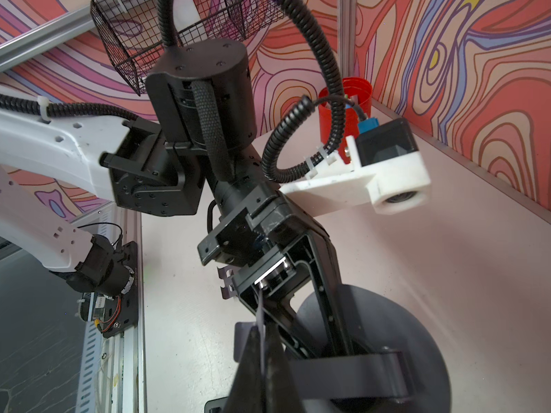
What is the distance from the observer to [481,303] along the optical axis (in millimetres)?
355

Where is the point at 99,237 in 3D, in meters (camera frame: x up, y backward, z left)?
(-0.056, -0.431, 0.340)

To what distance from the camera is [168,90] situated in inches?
6.14

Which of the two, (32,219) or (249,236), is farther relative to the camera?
(32,219)

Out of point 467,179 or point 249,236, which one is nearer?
point 249,236

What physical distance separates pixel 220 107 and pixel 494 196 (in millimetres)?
524

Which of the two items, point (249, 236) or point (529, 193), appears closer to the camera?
point (249, 236)

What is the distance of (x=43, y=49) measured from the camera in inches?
16.81

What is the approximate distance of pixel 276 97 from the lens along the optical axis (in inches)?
28.39

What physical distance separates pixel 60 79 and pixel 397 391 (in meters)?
0.730

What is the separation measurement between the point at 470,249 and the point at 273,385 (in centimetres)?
47.1

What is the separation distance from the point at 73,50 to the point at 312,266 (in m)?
0.644

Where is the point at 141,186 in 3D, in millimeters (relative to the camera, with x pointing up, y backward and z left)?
(18, -211, 126)

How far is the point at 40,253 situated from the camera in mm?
332

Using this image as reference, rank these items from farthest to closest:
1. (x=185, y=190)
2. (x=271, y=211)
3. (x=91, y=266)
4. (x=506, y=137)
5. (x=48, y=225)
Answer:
(x=506, y=137) → (x=91, y=266) → (x=48, y=225) → (x=185, y=190) → (x=271, y=211)

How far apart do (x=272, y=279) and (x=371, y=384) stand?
7.4 cm

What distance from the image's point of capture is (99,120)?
0.212 metres

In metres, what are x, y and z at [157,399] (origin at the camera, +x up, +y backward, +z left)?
(-0.295, -0.372, 0.194)

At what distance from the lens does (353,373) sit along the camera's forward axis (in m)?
0.109

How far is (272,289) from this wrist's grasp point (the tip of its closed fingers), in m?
0.061

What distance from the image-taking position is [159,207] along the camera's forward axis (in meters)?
0.226

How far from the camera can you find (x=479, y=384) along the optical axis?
0.307 metres

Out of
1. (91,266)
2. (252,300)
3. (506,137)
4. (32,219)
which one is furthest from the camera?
(506,137)

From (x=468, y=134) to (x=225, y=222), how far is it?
1.865 ft

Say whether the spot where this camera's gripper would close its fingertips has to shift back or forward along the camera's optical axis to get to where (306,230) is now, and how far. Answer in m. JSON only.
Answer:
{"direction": "forward", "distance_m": 0.055}

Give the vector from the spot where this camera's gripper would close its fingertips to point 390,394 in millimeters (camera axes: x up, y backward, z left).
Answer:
(-26, -8, -54)

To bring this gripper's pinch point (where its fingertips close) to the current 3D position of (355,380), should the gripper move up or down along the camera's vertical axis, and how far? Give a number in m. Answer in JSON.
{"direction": "down", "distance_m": 0.024}
